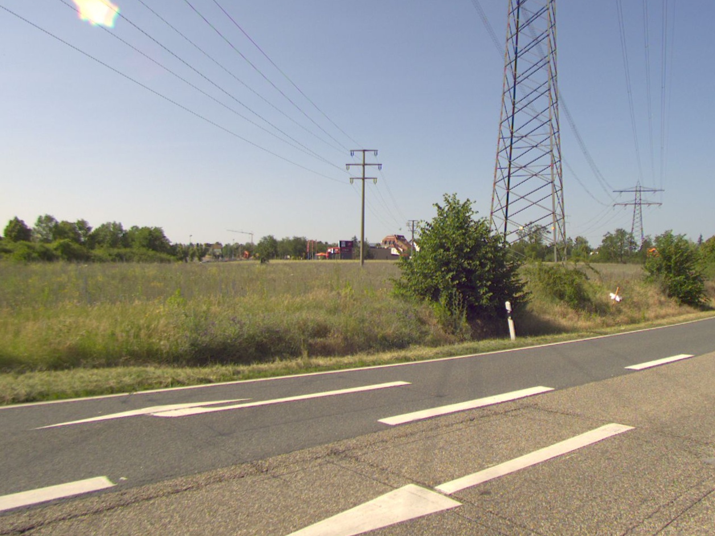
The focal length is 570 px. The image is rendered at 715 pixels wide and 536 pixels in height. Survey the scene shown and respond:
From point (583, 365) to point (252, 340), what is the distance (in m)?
6.38

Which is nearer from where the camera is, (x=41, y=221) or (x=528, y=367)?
(x=528, y=367)

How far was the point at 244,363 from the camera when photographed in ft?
36.1

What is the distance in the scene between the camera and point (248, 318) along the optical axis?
38.7 feet

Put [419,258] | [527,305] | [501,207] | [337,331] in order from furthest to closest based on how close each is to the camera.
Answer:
[501,207]
[527,305]
[419,258]
[337,331]

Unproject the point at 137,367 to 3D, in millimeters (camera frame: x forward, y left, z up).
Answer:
(9397, 3610, -1570)

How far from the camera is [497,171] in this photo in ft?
168

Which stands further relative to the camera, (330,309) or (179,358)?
(330,309)

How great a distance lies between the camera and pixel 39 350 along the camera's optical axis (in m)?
9.14

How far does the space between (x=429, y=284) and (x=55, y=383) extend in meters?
11.0

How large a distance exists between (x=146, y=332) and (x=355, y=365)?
3952 mm

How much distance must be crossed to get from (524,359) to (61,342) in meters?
8.29

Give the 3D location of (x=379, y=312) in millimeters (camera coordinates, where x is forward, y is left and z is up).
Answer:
(15471, -606, -1179)

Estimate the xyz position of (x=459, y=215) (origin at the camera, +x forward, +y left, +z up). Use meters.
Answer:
(18.12, -3.30, 1.62)

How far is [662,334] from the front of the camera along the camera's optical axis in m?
16.8

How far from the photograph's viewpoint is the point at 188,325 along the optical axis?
36.3 feet

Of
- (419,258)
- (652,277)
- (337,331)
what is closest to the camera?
(337,331)

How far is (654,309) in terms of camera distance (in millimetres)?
27765

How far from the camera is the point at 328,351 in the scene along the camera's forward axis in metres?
12.6

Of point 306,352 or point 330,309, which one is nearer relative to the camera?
point 306,352

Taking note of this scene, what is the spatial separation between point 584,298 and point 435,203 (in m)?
10.3

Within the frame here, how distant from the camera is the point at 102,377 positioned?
8.41 m

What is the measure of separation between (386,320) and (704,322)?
50.3 ft
